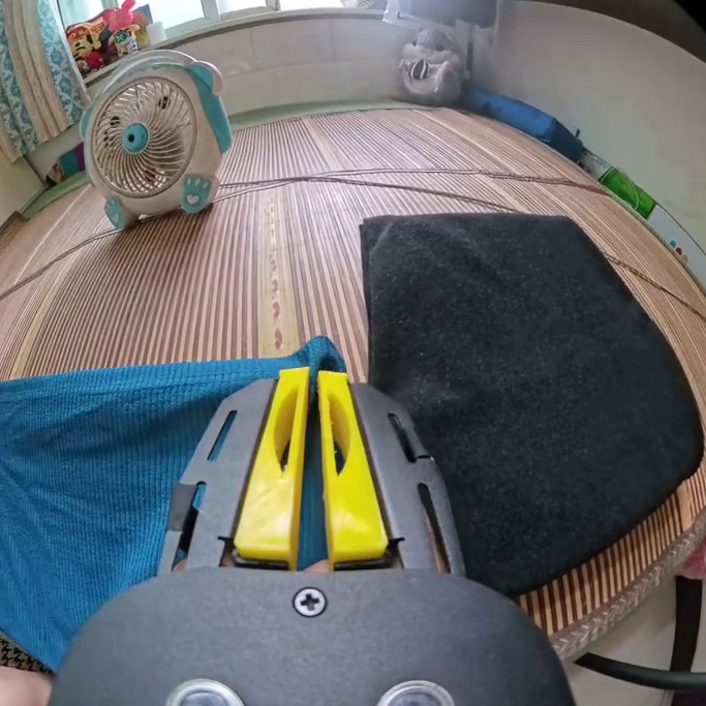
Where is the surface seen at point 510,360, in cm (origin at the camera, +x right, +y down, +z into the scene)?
(13.0, 0.4, 22.1)

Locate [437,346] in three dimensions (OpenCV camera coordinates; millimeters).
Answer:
(67, -6, 226)

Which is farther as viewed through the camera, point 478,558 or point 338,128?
point 338,128

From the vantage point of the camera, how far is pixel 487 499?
6.22 inches

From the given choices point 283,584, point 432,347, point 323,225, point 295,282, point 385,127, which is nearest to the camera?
point 283,584

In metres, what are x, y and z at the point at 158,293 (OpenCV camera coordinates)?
(-0.260, -0.087, 0.332)

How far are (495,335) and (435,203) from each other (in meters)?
0.291

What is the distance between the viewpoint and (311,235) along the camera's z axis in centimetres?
37.6

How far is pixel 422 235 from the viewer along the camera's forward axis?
0.916 ft

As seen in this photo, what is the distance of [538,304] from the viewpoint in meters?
0.253

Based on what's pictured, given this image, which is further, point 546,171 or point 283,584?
point 546,171

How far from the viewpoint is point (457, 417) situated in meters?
0.192

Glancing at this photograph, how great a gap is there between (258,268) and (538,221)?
356mm

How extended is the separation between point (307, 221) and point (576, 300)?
1.169 feet

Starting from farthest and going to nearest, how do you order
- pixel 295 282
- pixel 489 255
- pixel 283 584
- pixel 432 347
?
pixel 295 282
pixel 489 255
pixel 432 347
pixel 283 584

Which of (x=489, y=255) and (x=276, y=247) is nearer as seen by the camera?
(x=489, y=255)

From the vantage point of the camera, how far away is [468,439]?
183 mm

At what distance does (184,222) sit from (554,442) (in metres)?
0.601

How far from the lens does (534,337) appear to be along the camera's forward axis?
234 millimetres

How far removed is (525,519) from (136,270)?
55.1 centimetres

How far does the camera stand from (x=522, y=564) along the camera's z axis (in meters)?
0.132

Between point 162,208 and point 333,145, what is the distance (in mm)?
439

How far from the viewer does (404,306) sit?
0.239 meters
